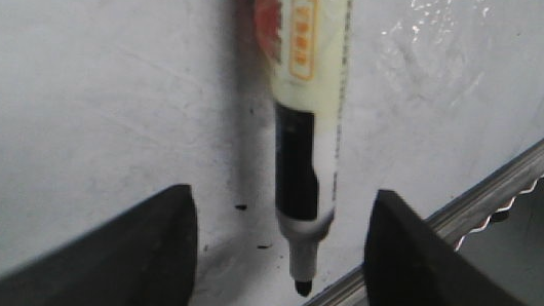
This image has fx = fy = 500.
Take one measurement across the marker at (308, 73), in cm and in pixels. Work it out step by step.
Real span ≈ 1.6 cm
Edges: (272, 71), (345, 76)
Apparent span = sqrt((345 - 272)^2 + (76 - 71)^2) = 73 px
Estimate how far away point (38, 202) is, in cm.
11.0
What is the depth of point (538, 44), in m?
0.238
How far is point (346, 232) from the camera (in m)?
0.191
